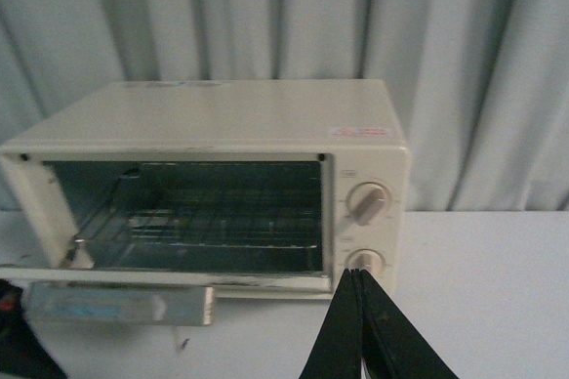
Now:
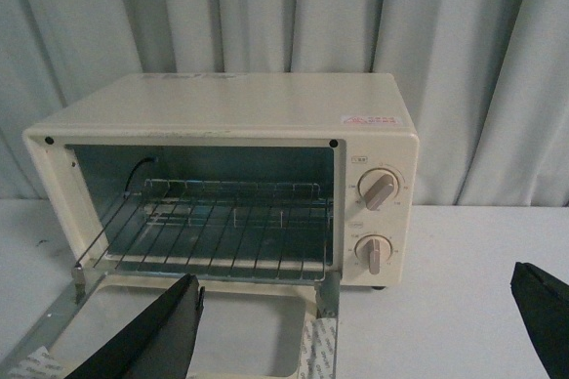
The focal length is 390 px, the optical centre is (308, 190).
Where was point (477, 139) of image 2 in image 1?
[470, 144]
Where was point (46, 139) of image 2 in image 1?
[21, 156]
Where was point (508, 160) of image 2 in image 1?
[501, 165]
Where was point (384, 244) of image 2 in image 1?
[375, 258]
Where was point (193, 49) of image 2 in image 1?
[177, 56]
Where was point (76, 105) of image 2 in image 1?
[54, 117]
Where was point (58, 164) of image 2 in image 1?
[34, 180]
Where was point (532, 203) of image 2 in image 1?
[526, 208]
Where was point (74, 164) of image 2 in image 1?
[52, 180]
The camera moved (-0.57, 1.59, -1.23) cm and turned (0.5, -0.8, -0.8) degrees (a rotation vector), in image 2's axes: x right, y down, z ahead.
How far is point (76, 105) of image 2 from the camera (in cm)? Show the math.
Match in image 1: (54, 117)
Lens distortion: small
With the camera's turn undone = (54, 117) rotated by (-0.5, 0.8, 0.8) degrees = (63, 118)
Disparity in x = 63 - 76 = -13 px
Pixels from centre = 63 - 308 = -245 px
Depth = (focal length * move right - pixels from centre * move ahead) / disparity = (390 * (-0.57) - (-245) * (-1.23)) / (-13) = (-222.3 - 301.35) / (-13) = -523.65 / (-13) = 40.3 cm
